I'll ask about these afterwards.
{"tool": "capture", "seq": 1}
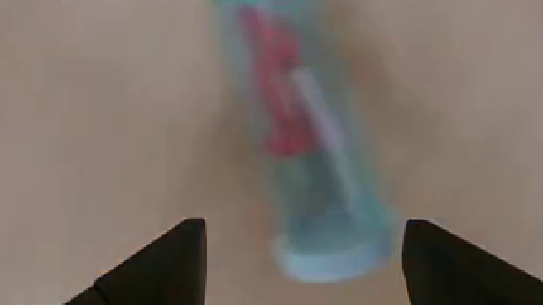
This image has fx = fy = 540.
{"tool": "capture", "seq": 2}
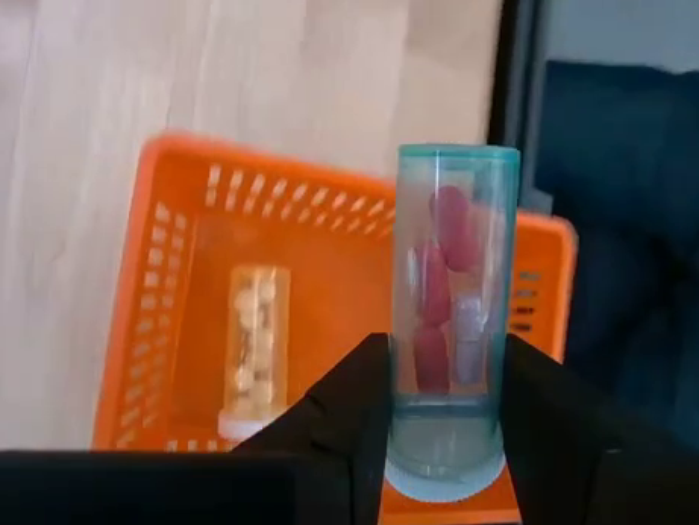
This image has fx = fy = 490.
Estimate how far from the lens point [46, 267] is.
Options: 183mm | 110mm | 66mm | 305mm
183mm
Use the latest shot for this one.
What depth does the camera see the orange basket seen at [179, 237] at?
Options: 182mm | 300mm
182mm
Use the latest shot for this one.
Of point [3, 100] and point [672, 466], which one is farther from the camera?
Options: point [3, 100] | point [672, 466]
point [3, 100]
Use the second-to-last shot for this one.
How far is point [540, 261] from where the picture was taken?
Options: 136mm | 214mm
136mm
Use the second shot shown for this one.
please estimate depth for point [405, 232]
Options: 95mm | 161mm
95mm
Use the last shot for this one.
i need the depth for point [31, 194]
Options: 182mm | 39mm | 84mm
182mm
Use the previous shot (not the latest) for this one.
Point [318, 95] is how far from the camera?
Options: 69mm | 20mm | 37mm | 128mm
128mm
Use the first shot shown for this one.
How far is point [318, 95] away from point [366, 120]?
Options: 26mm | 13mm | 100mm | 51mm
13mm
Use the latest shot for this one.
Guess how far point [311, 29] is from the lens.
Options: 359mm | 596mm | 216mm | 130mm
216mm
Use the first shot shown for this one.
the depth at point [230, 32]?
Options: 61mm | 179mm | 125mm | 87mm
125mm
